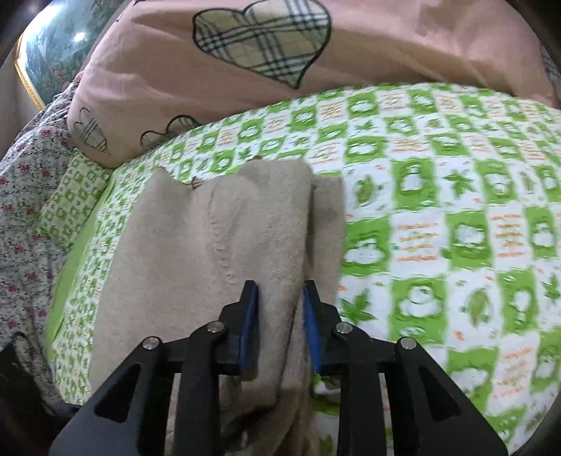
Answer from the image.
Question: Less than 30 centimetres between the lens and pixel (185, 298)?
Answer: Yes

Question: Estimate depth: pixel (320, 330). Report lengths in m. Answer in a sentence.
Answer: The camera sees pixel (320, 330) at a depth of 0.080 metres.

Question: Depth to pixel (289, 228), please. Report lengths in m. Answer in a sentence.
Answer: Pixel (289, 228) appears at a camera distance of 0.129 metres.

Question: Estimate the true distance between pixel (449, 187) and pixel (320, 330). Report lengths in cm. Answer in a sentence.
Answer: The straight-line distance between pixel (449, 187) and pixel (320, 330) is 15.0 centimetres.

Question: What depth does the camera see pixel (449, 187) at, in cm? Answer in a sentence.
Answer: In this image, the depth of pixel (449, 187) is roughly 13.0 centimetres.

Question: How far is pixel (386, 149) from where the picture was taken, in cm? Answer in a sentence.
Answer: Pixel (386, 149) is at a depth of 17.5 centimetres.

